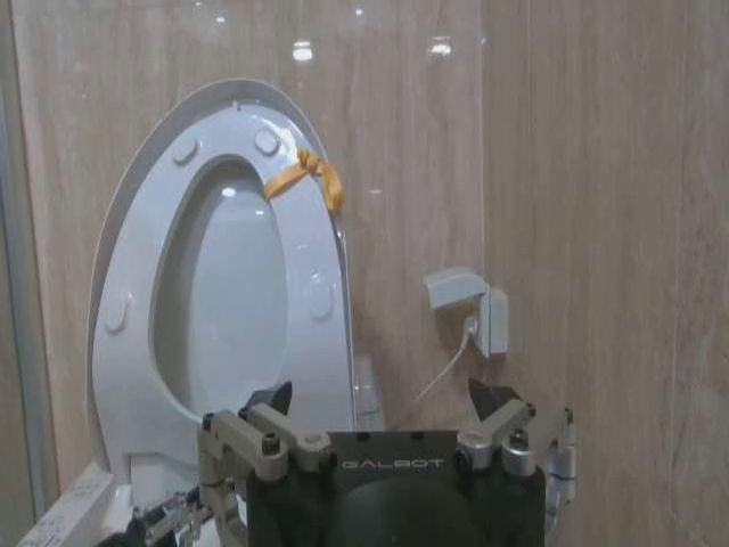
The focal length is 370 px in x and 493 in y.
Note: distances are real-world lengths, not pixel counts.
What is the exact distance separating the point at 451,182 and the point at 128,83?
2.433ft

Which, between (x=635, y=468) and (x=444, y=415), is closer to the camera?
(x=635, y=468)

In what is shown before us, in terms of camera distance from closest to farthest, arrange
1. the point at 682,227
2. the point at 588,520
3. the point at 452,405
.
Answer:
the point at 682,227, the point at 588,520, the point at 452,405

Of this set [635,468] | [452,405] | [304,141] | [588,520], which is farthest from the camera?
[452,405]

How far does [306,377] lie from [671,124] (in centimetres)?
41.0

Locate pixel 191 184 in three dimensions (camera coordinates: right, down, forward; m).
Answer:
(-0.268, -0.107, 0.559)

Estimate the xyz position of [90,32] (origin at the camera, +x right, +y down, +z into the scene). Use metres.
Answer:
(-0.623, -0.412, 0.820)

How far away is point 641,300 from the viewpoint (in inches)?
13.32

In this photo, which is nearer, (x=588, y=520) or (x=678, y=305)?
(x=678, y=305)

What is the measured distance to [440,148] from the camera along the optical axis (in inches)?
31.24

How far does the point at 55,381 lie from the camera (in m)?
0.814

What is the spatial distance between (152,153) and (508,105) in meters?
0.614

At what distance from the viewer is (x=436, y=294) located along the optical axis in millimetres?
670

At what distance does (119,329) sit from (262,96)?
0.341 metres

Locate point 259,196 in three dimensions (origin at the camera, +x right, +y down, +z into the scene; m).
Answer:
(-0.173, -0.096, 0.582)

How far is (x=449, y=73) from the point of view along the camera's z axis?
2.607 ft

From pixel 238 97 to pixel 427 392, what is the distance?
0.562 m

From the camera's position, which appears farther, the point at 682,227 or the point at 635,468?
the point at 635,468

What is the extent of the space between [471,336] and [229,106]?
1.831 feet

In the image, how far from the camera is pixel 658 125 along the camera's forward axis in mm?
316

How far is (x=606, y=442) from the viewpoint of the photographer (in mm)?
394

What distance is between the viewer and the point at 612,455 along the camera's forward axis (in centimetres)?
38.5

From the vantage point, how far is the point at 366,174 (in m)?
0.805
